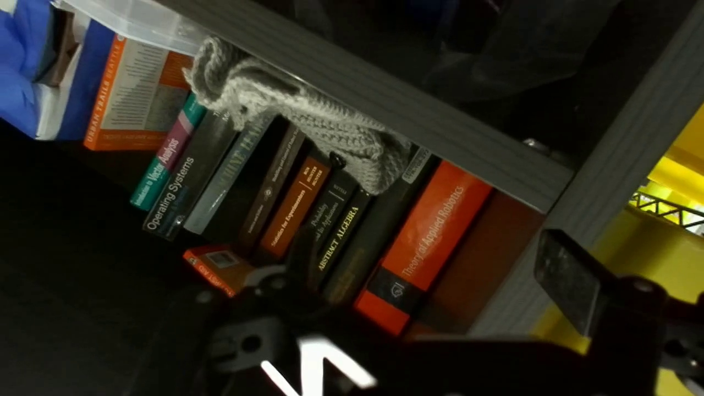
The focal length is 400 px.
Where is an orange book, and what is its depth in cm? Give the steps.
Position in the image: (451, 201)
Edges: (398, 234), (444, 262)
Span in pixels = √((444 − 398)² + (262 − 234)²) = 54 px
True span ≈ 4.8 cm
Depth = focal length × true span / span in pixels = 400 × 4.8 / 54 = 35.6 cm
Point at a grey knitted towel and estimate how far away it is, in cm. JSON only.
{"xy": [240, 87], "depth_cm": 23.8}
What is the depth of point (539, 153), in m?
0.194
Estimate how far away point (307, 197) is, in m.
0.427
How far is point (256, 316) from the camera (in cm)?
11.0
